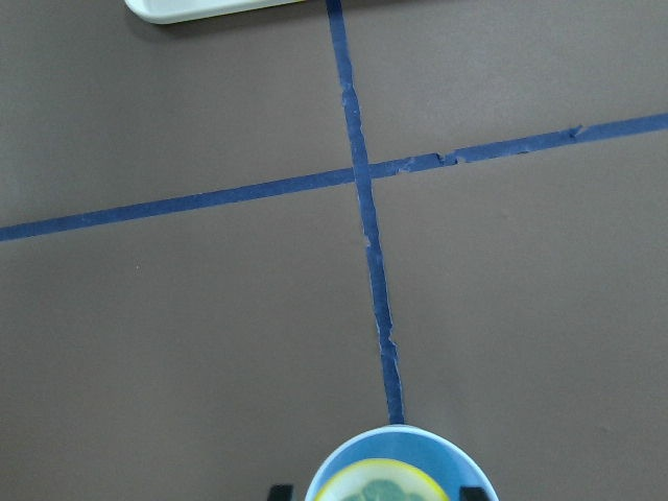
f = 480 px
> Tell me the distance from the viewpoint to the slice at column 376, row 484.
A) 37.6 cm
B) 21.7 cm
B
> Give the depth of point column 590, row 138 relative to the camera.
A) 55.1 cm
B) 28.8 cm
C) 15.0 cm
B
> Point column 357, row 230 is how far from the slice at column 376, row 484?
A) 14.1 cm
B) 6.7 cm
A
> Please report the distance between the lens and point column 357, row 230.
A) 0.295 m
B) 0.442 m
A
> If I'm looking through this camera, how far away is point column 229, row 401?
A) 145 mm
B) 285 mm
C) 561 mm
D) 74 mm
B
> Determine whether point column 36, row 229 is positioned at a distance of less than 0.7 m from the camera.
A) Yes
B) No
A
